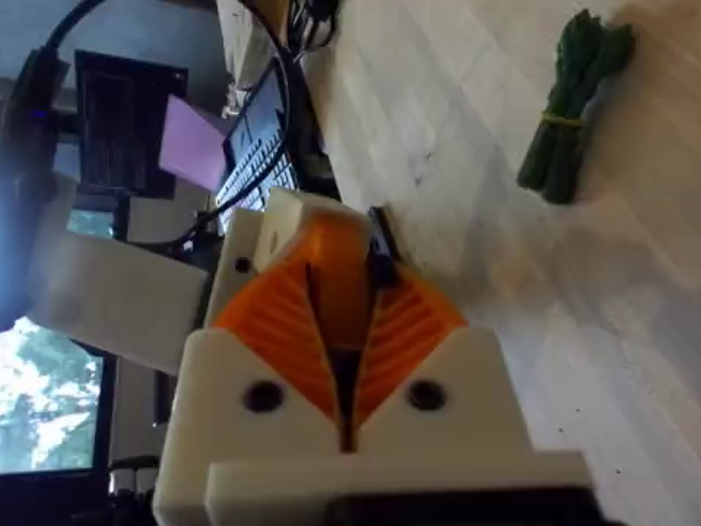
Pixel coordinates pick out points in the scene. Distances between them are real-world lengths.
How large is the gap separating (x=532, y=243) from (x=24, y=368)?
3415 millimetres

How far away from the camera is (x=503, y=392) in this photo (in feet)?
0.45

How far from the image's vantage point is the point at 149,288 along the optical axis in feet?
0.91

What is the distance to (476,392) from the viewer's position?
0.452 ft

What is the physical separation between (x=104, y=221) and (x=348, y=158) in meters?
3.28

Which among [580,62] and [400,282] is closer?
[400,282]

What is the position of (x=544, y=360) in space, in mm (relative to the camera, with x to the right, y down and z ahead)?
(116, 59, 326)

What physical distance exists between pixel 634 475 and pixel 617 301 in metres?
0.09

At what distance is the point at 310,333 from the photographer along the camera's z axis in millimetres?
162

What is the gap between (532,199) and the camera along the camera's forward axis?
0.35 metres

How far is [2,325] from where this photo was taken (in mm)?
270

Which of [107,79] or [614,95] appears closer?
[614,95]

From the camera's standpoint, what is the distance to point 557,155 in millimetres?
307

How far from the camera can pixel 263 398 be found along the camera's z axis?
0.441 feet

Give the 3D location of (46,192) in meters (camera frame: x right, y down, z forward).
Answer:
(-0.159, -0.037, 0.274)

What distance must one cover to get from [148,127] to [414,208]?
1933mm

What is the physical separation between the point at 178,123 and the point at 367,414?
2113mm

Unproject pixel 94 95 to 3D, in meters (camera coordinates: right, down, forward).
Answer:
(-0.978, -0.639, 1.999)

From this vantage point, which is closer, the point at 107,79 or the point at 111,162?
the point at 107,79

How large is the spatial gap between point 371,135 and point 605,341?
0.37 meters

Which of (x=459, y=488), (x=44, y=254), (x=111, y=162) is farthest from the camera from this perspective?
(x=111, y=162)

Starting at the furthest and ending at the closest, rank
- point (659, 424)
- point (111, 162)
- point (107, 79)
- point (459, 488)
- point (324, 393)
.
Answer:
point (111, 162), point (107, 79), point (659, 424), point (324, 393), point (459, 488)

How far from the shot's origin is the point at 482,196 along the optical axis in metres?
0.40
